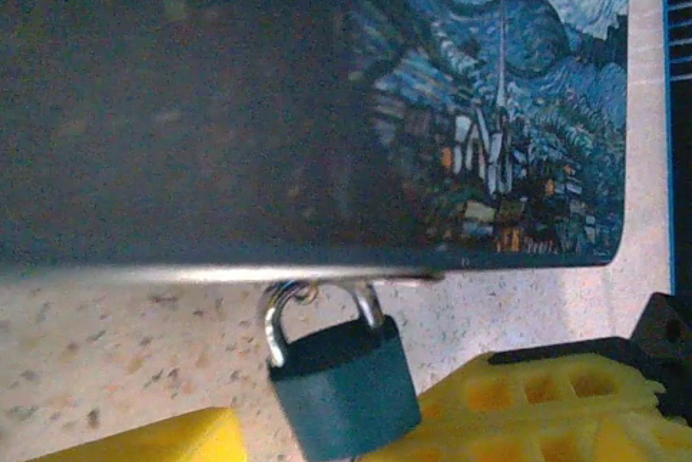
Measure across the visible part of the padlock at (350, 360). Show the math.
True size ≈ 2.4 cm
Opposite edges: (271, 382), (401, 347)
Apparent size = √((401 - 271)² + (382 - 347)²) = 135 px
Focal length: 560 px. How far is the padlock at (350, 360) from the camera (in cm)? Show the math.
Depth = focal length × true size / apparent size = 560 × 2.4 / 135 = 10.0 cm
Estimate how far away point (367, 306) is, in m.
0.104
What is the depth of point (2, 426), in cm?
9.6
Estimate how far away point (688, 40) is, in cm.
58.9
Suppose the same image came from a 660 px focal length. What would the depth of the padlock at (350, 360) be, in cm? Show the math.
Depth = focal length × true size / apparent size = 660 × 2.4 / 135 = 11.7 cm
